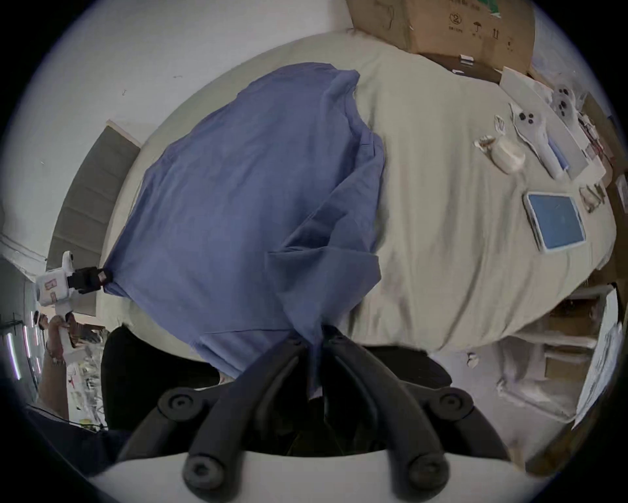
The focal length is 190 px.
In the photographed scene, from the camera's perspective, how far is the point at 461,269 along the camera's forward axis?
13.0 centimetres

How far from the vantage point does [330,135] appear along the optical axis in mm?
185

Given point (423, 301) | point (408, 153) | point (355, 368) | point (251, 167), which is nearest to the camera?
point (355, 368)

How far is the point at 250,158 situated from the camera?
0.209m

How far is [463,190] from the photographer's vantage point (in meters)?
0.141

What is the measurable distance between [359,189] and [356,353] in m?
0.130

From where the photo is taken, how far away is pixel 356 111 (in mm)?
201

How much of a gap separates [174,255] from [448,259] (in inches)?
12.84

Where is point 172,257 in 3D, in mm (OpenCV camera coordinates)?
(-202, 9, 216)

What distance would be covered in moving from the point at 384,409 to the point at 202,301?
0.219 metres

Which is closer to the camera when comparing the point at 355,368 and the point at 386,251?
the point at 355,368

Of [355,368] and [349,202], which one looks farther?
[349,202]

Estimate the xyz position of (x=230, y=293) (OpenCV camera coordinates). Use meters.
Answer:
(-0.091, 0.046, 0.187)

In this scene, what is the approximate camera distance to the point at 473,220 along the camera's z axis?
13.3 cm

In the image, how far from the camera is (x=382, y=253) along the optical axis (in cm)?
15.4

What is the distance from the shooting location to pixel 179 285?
0.672 ft

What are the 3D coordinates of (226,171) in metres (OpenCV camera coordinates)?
(-0.117, -0.107, 0.216)

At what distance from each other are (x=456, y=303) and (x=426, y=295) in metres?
0.031

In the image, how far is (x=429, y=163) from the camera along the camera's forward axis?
15.9cm

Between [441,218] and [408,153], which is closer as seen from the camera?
[441,218]

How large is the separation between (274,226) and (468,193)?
20.3 cm

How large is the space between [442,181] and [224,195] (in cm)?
24.9

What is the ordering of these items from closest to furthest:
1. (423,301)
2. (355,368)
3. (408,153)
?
(355,368)
(423,301)
(408,153)
